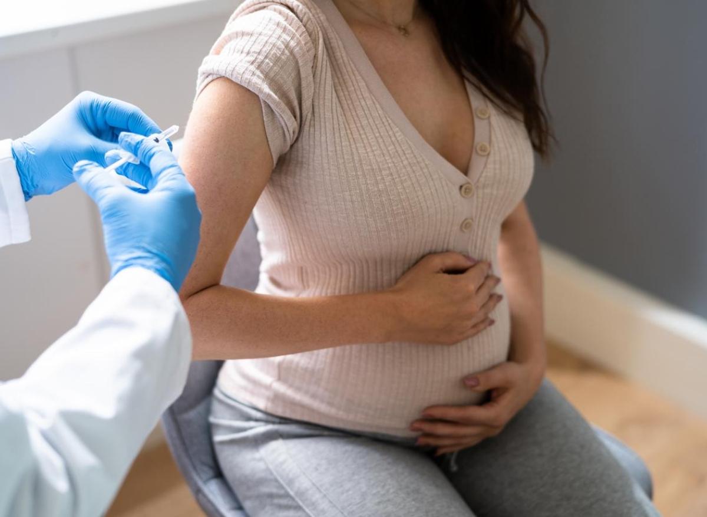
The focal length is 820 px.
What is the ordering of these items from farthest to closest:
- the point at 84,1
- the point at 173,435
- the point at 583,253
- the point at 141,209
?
1. the point at 583,253
2. the point at 84,1
3. the point at 173,435
4. the point at 141,209

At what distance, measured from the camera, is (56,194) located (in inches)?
58.1

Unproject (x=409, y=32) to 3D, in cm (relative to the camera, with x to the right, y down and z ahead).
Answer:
(8, -34, 123)

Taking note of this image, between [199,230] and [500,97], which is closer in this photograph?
[199,230]

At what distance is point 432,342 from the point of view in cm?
115

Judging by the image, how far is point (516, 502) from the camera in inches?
45.6

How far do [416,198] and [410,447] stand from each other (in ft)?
1.22

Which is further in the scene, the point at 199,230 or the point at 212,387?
the point at 212,387

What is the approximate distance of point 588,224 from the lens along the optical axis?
2.18m

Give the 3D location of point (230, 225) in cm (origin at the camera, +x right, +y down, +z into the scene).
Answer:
(-15, -4, 99)

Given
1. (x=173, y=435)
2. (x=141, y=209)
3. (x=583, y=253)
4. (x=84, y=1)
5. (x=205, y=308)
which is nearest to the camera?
(x=141, y=209)

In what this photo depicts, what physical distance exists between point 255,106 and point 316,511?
1.67 ft

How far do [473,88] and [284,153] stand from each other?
0.35 metres

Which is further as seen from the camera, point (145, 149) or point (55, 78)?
point (55, 78)

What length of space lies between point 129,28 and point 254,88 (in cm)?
57

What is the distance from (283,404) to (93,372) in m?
0.51

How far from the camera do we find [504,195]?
120 cm

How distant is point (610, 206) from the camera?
2105mm

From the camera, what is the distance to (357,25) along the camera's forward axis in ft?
3.78

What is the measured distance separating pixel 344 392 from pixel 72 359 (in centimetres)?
53

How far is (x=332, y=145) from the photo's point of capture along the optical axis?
1.04 meters

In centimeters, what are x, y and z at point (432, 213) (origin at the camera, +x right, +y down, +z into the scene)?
(10, -6, 109)

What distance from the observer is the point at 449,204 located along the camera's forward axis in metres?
1.10
